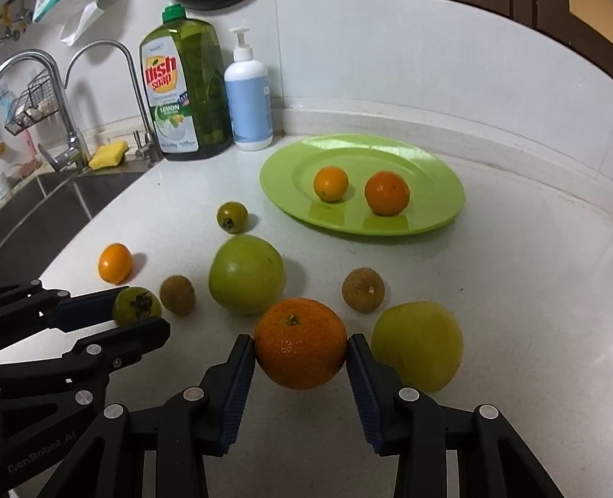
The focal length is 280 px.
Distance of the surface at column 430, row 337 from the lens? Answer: Maybe 116 mm.
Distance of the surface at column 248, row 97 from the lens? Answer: Maybe 329 mm.
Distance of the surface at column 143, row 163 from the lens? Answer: Maybe 449 mm.
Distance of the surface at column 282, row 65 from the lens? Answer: Maybe 369 mm.
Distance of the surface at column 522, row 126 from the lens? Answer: Maybe 309 mm.
